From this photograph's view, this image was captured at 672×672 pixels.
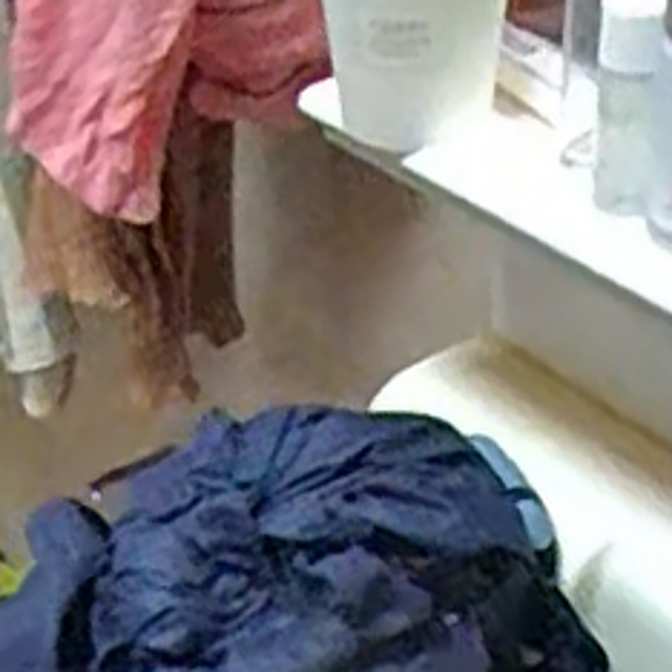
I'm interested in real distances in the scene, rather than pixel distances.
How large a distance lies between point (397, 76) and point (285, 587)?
189 millimetres

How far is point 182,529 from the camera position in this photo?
54.7cm

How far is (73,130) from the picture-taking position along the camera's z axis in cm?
68.8

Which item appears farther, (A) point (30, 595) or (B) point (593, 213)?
(A) point (30, 595)

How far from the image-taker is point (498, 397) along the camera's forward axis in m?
0.751

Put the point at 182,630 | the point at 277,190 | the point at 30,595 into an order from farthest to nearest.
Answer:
the point at 277,190, the point at 30,595, the point at 182,630

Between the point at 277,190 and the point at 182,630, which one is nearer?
the point at 182,630

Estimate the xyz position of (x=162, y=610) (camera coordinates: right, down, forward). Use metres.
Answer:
(-0.058, 0.092, 0.536)

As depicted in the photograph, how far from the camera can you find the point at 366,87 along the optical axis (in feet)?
1.957

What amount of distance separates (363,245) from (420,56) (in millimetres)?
287

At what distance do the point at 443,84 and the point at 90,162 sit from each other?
172mm

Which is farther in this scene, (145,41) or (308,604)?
(145,41)

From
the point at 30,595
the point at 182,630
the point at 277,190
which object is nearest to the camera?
the point at 182,630

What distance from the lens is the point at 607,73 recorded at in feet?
1.721

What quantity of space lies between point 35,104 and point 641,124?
0.894 feet

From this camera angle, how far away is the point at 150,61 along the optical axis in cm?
66.6

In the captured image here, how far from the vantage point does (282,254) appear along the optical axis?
35.92 inches

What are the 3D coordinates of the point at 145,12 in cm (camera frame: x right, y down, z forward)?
(-7.8, -13.2, 66.1)

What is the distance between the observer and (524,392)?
0.743 meters

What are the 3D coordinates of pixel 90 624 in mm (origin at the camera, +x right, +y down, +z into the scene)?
(-87, 103, 565)

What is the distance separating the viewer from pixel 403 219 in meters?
0.833

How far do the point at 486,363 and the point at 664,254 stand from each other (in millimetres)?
222

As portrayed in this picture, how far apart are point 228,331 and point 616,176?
1.183ft
